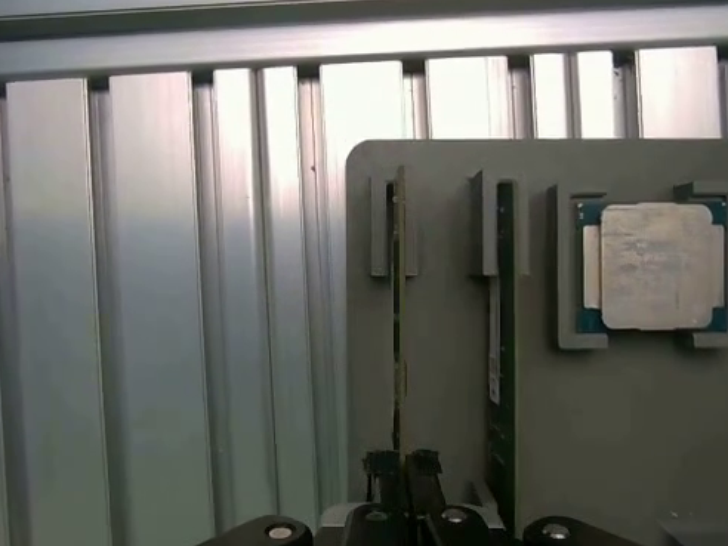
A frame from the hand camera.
Question: What distance separates the gray holder at (607, 415) from the square silver chip at (656, 267)?
Answer: 0.056 m.

Question: What's the z-distance of the square silver chip at (656, 267) from the camera?
Answer: 0.195 m.

Question: Work out how far point (497, 259) is from point (270, 176).
Answer: 0.090 m.

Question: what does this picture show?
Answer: it shows a black gripper at a gray holder with computer parts in it, set on a grooved metal surface.

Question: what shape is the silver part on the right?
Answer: it's roughly square with rounded corners.

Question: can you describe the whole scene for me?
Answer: a gray fixture sits on a ridged silver metal surface, holding two thin upright boards and a square processor with a silver top. black gripper fingers reach in from the bottom of the view, near the board on the left.

